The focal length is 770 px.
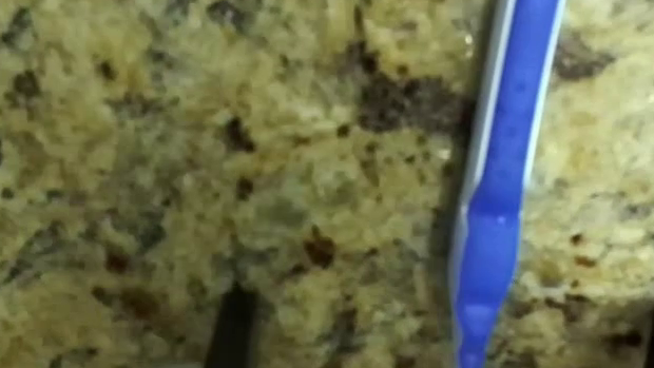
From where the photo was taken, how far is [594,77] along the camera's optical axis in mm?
144

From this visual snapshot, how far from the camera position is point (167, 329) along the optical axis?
6.00 inches

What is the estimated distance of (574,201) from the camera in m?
0.151

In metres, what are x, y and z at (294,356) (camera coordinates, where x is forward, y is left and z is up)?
(0.157, 0.007, -0.036)

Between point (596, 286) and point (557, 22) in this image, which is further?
point (596, 286)

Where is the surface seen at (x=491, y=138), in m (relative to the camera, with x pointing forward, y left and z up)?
(0.138, -0.029, 0.008)

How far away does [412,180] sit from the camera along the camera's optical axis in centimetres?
14.7

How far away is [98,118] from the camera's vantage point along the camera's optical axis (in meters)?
0.138

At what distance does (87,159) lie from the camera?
141 millimetres

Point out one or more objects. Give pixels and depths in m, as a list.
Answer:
- toothbrush [516, 88]: 0.136 m

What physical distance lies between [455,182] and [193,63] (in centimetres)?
5.3

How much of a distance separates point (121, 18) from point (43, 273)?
5.1 cm

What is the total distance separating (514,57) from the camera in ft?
0.439

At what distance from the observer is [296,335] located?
0.510 ft

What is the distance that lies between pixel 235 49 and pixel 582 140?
6.7 cm

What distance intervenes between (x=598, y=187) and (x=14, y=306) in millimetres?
115

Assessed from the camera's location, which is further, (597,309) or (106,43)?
(597,309)
